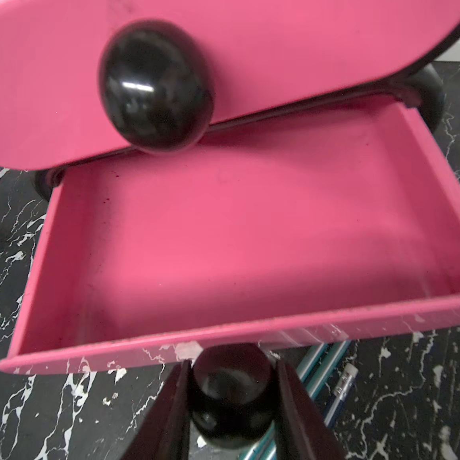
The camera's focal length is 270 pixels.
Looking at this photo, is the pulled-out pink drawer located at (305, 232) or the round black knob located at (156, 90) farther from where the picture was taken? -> It would be the pulled-out pink drawer.
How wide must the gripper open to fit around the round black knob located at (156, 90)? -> My estimate is 3.0 cm.
